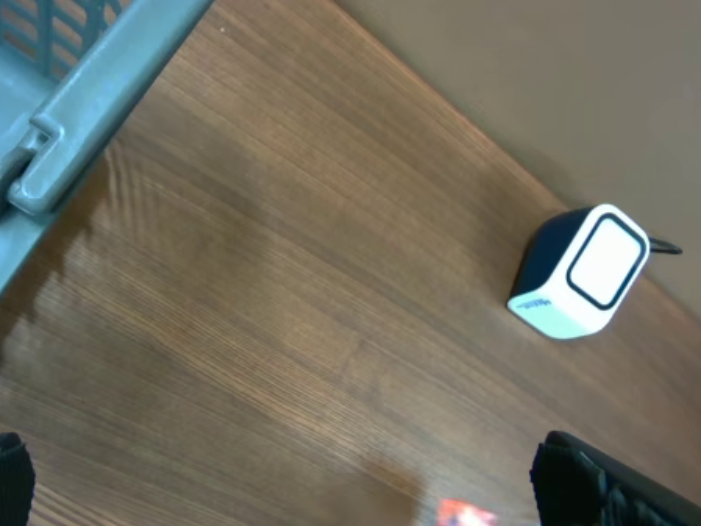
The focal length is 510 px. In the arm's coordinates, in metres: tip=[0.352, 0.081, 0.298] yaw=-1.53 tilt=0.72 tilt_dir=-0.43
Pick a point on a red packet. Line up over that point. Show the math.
Red packet: at (466, 523)
Where the gripper would land: (128, 391)
Offset right in the image ≈ 0.295 m
Offset up in the image ≈ -0.117 m
Image right, in the arm's axes = (cos(yaw), sin(yaw)) = (cos(-1.53), sin(-1.53)) = (0.041, -0.999)
Image up, in the arm's axes = (-sin(yaw), cos(yaw)) = (0.999, 0.041)
Move = offset right * image right + offset up * image up = 0.295 * (0.041, -0.999) + (-0.117) * (0.999, 0.041) = (-0.105, -0.300) m
Target = tip + move = (0.352, 0.081) + (-0.105, -0.300) = (0.247, -0.219) m
Distance to move = sqrt((-0.105)^2 + (-0.300)^2) = 0.318 m
Lined up to begin with (within 0.02 m)? 0.318 >= 0.02, so no
